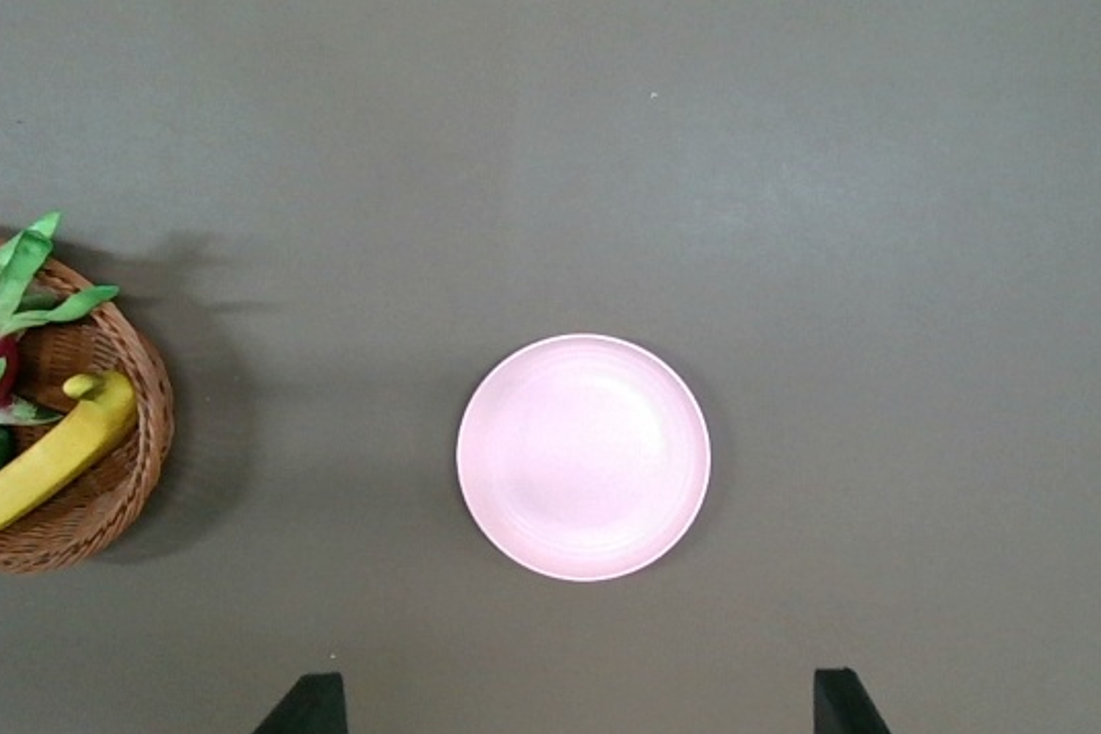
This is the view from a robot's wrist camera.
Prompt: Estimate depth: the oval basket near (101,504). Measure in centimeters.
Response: 61.8

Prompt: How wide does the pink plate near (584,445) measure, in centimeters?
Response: 19.8

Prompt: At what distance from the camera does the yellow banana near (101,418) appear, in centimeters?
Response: 57.4

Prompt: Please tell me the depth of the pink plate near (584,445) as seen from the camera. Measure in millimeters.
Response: 635

